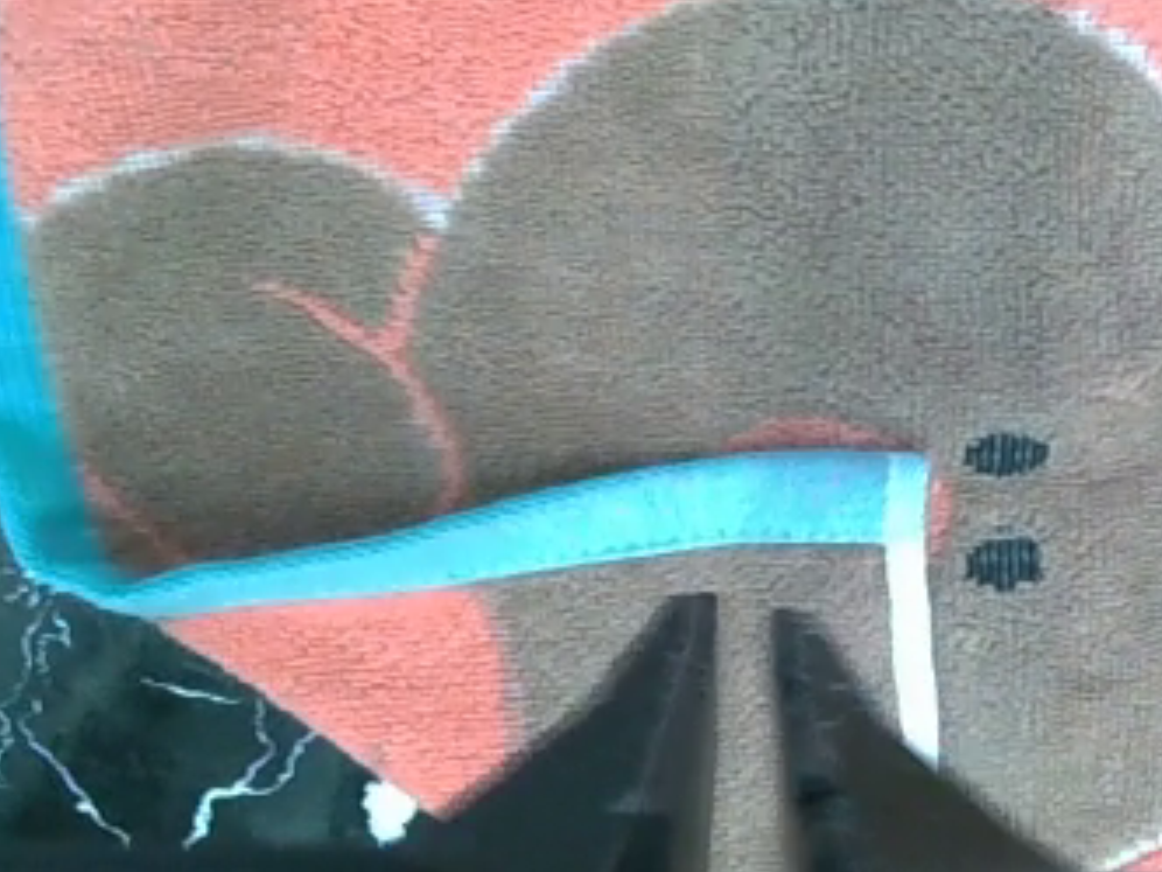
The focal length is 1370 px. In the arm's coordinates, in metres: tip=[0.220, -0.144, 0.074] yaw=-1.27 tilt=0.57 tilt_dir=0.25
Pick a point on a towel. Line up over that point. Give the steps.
Towel: at (1142, 169)
Where the gripper would land: (734, 475)
Gap right in the image ≈ 0.060 m
Gap up in the image ≈ 0.047 m
Image right, in the arm's axes = (cos(yaw), sin(yaw)) = (cos(-1.27), sin(-1.27)) = (0.296, -0.955)
Image up, in the arm's axes = (-sin(yaw), cos(yaw)) = (0.955, 0.296)
Move = gap right * image right + gap up * image up = 0.060 * (0.296, -0.955) + 0.047 * (0.955, 0.296) = (0.063, -0.043) m
Target = tip + move = (0.220, -0.144) + (0.063, -0.043) = (0.283, -0.187) m
Length of the move = sqrt(0.063^2 + (-0.043)^2) = 0.076 m
Already lined up (within 0.02 m)? 0.076 >= 0.02, so no
